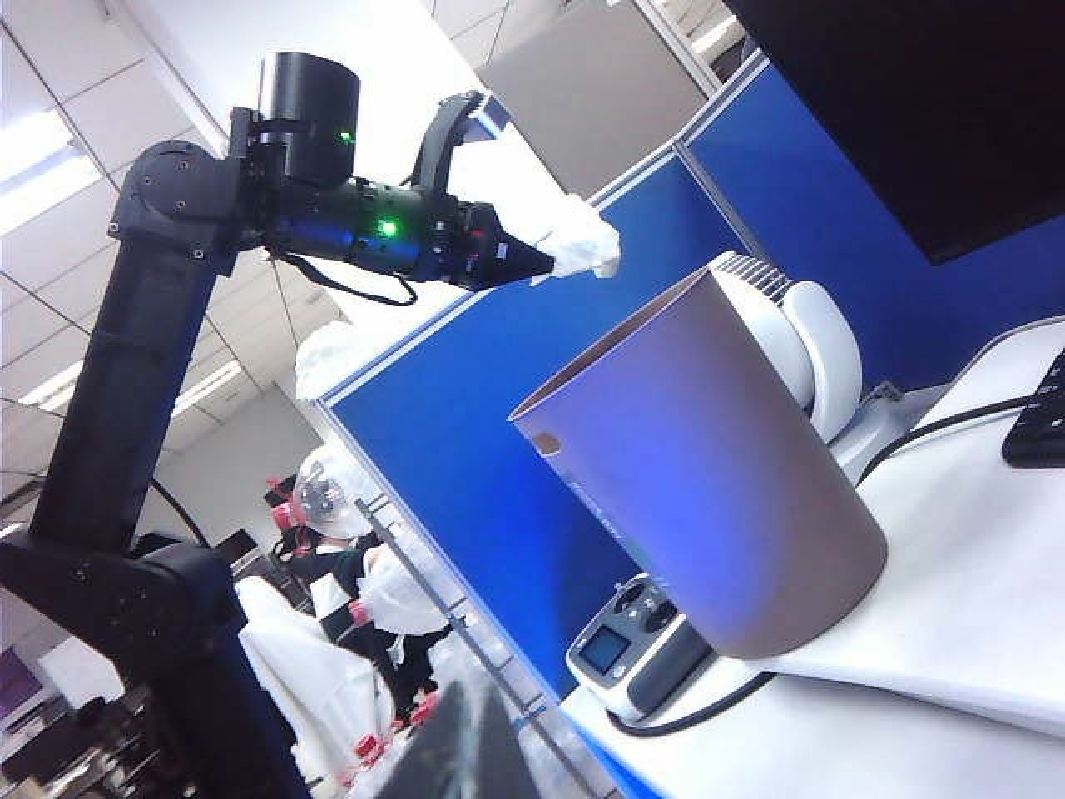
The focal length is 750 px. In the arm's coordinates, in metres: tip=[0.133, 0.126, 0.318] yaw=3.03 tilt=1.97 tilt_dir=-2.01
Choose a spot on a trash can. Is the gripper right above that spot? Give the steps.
Trash can: at (671, 425)
Going straight down, the gripper lands: below the image
Gap right in the image ≈ 0.074 m
Gap up in the image ≈ 0.421 m
Image right, in the arm's axes = (cos(yaw), sin(yaw)) = (cos(3.03), sin(3.03)) = (-0.994, 0.111)
Image up, in the arm's axes = (-sin(yaw), cos(yaw)) = (-0.111, -0.994)
Move = gap right × image right + gap up × image up = 0.074 × (-0.994, 0.111) + 0.421 × (-0.111, -0.994) = (-0.120, -0.410) m
Target = tip + move = (0.133, 0.126) + (-0.120, -0.410) = (0.013, -0.284) m
Distance to move = √((-0.120)² + (-0.410)²) = 0.427 m
Lined up (within 0.02 m)? 0.427 ≥ 0.02, so no
